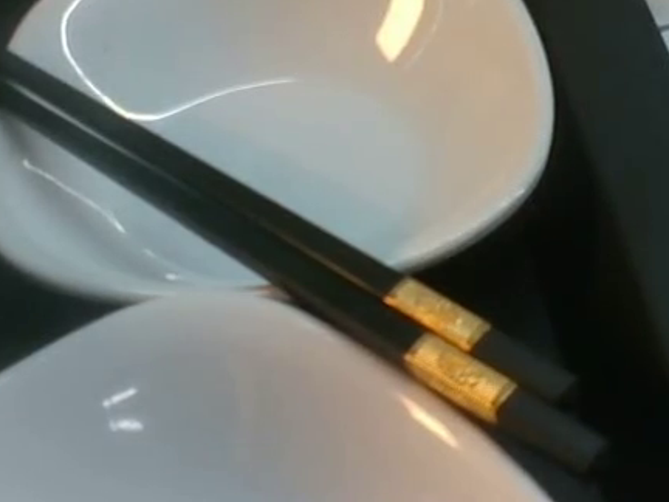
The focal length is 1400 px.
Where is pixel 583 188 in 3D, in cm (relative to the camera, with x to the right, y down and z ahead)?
(5.0, -1.3, 27.8)

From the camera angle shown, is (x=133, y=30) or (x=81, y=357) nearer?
(x=81, y=357)

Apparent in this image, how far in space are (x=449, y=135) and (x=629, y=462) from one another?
0.293ft

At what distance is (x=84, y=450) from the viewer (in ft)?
0.829

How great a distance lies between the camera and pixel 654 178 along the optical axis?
0.271 meters

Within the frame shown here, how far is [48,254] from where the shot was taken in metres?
0.276

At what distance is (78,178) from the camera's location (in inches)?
11.59

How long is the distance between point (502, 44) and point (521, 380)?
9.7cm

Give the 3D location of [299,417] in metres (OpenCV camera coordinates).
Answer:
(-0.006, 0.028, 0.242)

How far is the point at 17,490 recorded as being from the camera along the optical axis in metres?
0.254

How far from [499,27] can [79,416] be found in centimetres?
12.2

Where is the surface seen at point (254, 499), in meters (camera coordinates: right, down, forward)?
(-0.014, 0.044, 0.252)

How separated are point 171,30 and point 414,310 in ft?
0.441

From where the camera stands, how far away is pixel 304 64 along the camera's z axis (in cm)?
34.0

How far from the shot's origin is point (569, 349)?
0.273 m

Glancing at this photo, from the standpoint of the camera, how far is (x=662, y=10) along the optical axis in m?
0.356

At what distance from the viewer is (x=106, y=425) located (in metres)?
0.252

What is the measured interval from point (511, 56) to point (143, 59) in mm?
93

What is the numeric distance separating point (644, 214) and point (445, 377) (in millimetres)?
64
